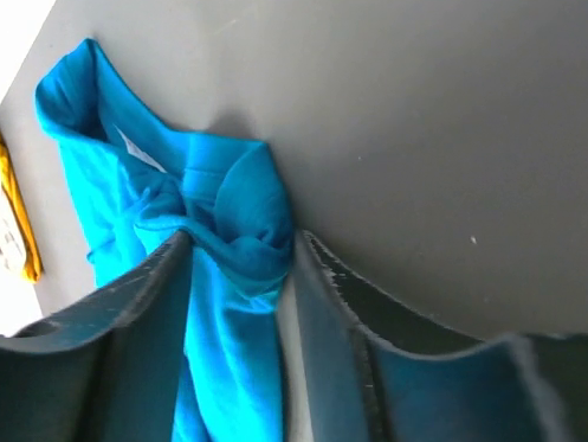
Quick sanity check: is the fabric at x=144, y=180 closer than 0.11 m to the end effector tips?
yes
